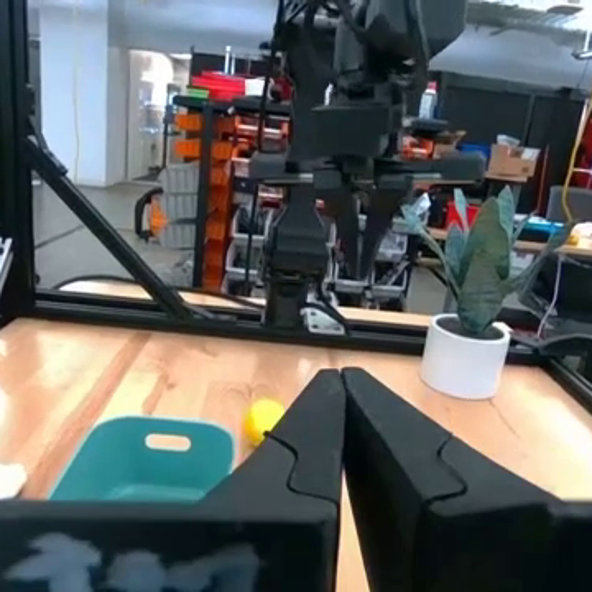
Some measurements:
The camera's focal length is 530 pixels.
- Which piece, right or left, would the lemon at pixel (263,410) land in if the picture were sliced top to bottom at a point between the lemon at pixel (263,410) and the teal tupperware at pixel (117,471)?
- right
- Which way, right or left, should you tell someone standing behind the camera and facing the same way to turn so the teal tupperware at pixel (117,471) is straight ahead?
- left
